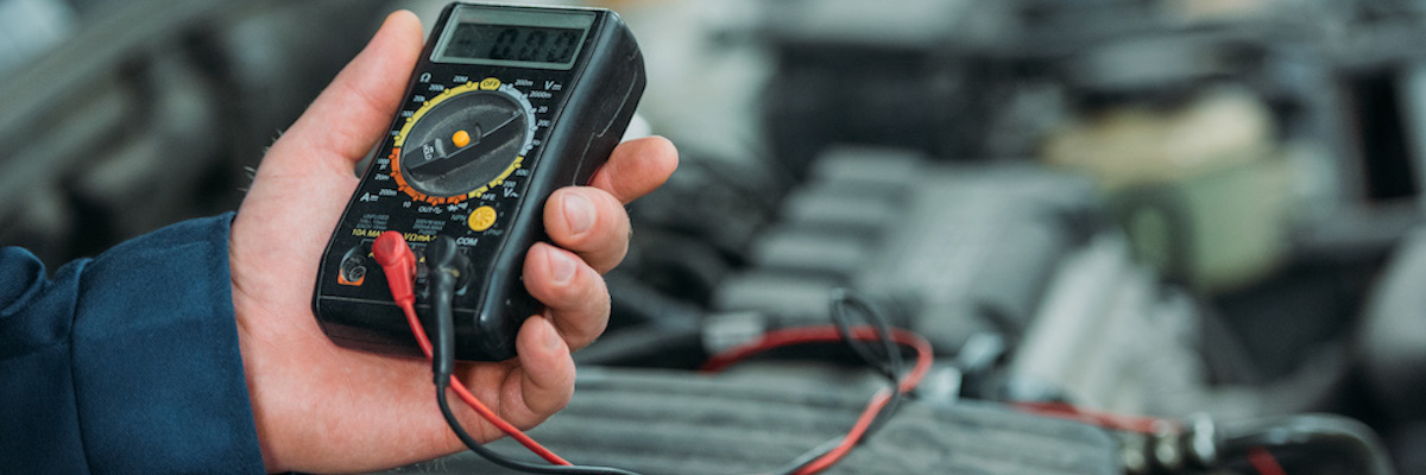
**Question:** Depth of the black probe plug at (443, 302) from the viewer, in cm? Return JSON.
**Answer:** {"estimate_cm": 47.6}

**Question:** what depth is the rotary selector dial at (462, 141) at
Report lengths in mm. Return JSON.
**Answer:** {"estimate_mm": 524}

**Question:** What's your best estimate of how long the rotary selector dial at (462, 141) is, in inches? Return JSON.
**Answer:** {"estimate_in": 1.9}

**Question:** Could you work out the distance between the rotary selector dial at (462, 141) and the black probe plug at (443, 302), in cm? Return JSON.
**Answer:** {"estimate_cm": 6.8}

